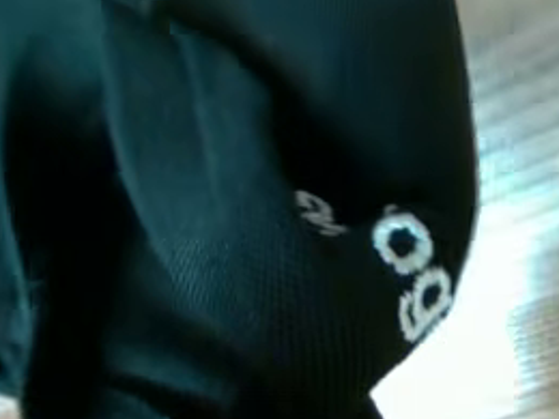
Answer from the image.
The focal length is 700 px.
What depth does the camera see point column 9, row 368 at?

Looks like 0.304 m.

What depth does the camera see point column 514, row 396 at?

Looks like 0.308 m.

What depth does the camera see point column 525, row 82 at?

Looks like 0.243 m.

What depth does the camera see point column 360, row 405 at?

Looks like 0.079 m.

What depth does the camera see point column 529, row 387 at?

Looks like 0.304 m.

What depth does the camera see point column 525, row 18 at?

Looks like 0.233 m.

